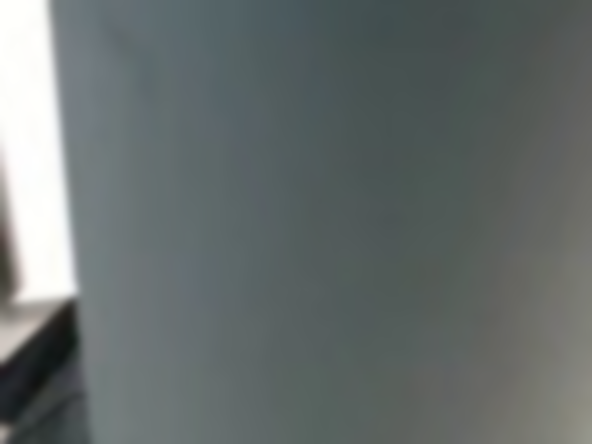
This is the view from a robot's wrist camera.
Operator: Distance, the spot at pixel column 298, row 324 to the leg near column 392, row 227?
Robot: 9 millimetres
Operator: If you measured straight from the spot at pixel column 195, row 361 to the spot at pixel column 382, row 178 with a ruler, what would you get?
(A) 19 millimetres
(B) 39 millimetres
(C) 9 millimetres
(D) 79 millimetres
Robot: A
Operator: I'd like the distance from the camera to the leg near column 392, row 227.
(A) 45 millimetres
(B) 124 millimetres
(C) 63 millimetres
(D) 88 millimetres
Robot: A
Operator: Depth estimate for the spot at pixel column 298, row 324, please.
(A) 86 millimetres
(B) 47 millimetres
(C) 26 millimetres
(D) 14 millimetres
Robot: B
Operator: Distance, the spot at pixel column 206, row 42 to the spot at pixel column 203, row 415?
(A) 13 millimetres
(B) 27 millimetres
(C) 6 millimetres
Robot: B
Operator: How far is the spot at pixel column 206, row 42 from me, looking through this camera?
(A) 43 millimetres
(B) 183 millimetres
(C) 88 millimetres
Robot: A
